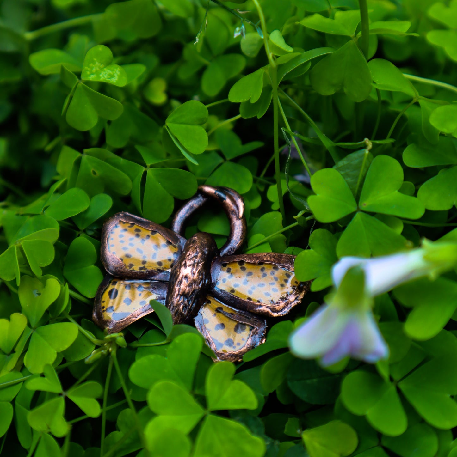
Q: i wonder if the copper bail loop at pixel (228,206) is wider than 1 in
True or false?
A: False
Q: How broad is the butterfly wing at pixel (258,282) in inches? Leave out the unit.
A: 0.5
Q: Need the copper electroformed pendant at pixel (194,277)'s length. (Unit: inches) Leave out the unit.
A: 1.7
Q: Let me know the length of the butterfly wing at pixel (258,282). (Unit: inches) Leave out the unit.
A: 0.8
